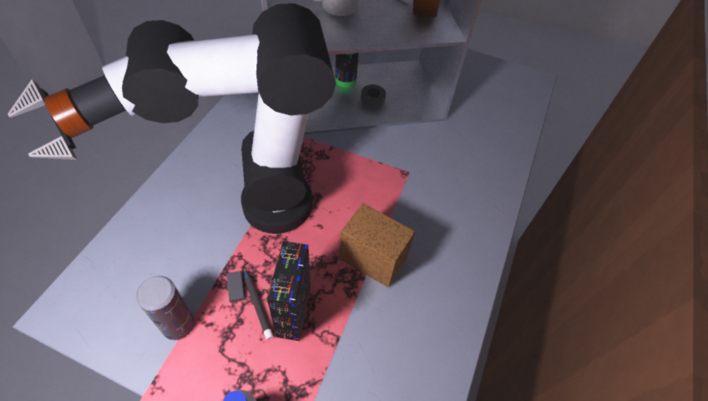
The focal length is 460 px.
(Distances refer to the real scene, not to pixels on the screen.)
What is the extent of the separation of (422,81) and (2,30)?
1678mm

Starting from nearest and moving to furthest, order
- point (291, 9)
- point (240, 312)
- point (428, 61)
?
point (291, 9) → point (240, 312) → point (428, 61)

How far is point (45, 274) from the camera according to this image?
1.59 m

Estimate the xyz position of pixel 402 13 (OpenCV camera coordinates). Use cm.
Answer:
(9.8, -38.1, 94.5)

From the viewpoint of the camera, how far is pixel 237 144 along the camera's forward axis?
3.283ft

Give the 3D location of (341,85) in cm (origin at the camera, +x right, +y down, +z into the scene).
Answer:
(-2.9, -27.6, 111.4)

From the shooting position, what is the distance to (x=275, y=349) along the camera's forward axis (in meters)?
0.75

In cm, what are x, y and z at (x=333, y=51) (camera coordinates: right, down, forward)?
(-3.8, -27.8, 86.3)

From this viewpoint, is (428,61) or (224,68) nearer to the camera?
(224,68)

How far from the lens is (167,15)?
2.48m

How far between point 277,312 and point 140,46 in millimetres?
427

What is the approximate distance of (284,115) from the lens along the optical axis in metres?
0.67

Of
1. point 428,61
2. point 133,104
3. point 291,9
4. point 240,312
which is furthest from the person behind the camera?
point 428,61

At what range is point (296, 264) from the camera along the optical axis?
2.186ft

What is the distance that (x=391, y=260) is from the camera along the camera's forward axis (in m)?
0.75

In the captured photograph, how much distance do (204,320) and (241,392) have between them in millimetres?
186

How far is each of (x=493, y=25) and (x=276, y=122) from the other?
2.28 m

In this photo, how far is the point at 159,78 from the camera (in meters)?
0.64

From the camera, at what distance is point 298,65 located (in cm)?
58.3

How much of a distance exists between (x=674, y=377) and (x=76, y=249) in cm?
176.3

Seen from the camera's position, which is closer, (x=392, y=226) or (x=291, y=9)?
(x=291, y=9)

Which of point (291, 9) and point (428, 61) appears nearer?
point (291, 9)

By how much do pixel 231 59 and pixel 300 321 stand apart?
1.318 feet
